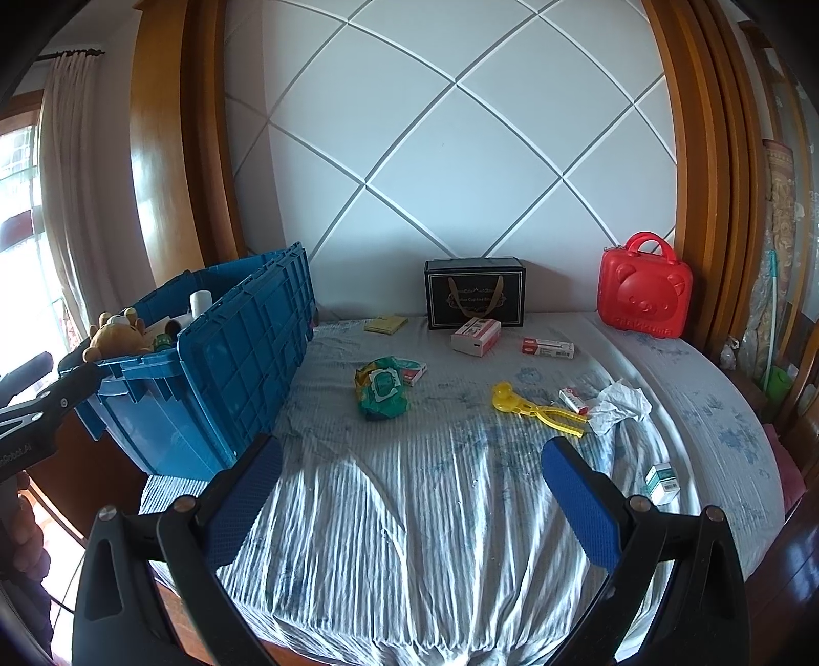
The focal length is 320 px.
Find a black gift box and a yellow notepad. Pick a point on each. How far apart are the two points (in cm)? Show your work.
Black gift box: at (473, 300), depth ~ 87.3 cm
Yellow notepad: at (385, 325), depth ~ 97.2 cm
Difference in the image plane ~ 26.5 cm
Depth difference = 97.2 - 87.3 = 9.9 cm
Distance = sqrt(difference in the image plane**2 + depth difference**2) = sqrt(26.5**2 + 9.9**2) = 28.3 cm
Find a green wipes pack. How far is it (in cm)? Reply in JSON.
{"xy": [383, 392], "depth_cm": 64.1}
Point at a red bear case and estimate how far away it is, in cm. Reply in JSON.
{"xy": [645, 297], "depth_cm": 69.7}
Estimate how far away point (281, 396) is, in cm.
56.7
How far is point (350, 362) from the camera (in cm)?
82.0
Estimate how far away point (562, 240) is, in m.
0.874
